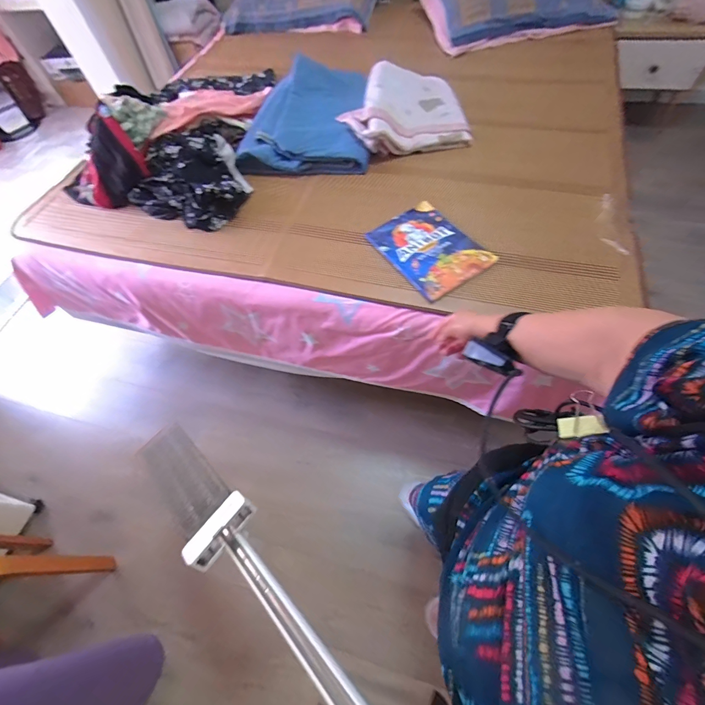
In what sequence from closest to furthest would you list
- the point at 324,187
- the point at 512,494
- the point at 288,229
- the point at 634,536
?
the point at 634,536
the point at 512,494
the point at 288,229
the point at 324,187

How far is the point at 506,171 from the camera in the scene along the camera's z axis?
41.91 inches

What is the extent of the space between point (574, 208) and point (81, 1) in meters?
2.474

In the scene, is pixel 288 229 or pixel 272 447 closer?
pixel 288 229

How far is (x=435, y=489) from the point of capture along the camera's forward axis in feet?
2.214

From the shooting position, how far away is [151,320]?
1.078m

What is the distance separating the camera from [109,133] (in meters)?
1.035

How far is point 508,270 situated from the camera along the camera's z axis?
85.1 centimetres

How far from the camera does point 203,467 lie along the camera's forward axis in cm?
70.7

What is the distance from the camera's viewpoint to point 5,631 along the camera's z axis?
1.047m

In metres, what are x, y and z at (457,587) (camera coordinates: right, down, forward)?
(0.106, 0.237, 0.353)

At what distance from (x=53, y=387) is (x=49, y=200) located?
0.951 meters

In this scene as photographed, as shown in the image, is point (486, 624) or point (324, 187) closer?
point (486, 624)

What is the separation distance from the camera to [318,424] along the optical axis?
1282mm

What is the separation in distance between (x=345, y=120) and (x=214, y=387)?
1.077 metres

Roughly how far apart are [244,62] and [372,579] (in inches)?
89.63

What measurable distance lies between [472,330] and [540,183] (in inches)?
29.59

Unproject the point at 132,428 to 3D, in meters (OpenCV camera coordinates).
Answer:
(-0.843, 0.291, 1.342)

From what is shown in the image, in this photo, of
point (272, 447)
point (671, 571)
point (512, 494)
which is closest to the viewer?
point (671, 571)

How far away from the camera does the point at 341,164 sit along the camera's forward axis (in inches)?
42.63

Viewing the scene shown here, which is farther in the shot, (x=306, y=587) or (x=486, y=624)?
(x=306, y=587)

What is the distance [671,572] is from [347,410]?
1179 mm

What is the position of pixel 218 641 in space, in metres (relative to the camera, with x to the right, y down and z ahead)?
(-0.391, 0.840, 1.019)
